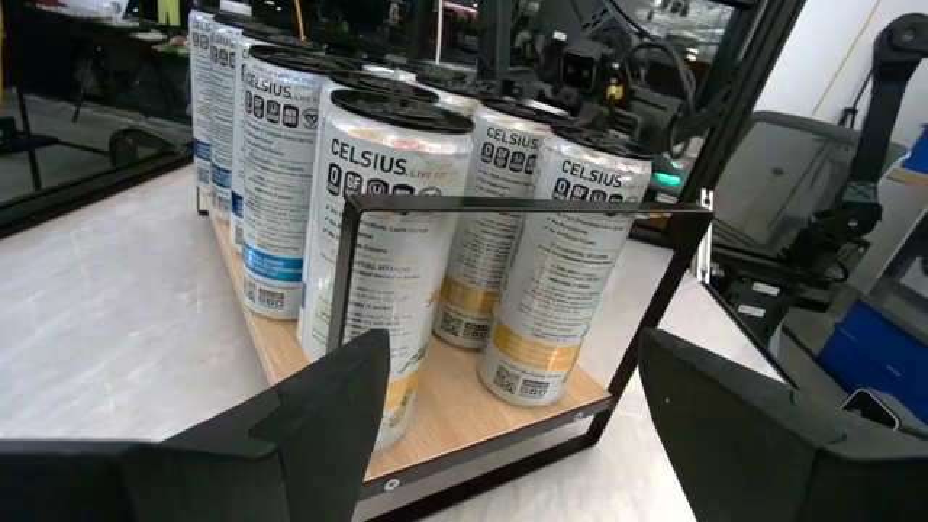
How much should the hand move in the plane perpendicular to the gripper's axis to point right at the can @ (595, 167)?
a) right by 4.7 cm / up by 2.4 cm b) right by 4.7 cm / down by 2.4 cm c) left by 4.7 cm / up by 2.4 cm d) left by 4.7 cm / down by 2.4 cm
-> a
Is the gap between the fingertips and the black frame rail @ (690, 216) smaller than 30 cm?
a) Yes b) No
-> a
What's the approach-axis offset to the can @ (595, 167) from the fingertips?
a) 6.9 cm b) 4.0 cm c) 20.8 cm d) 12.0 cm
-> d
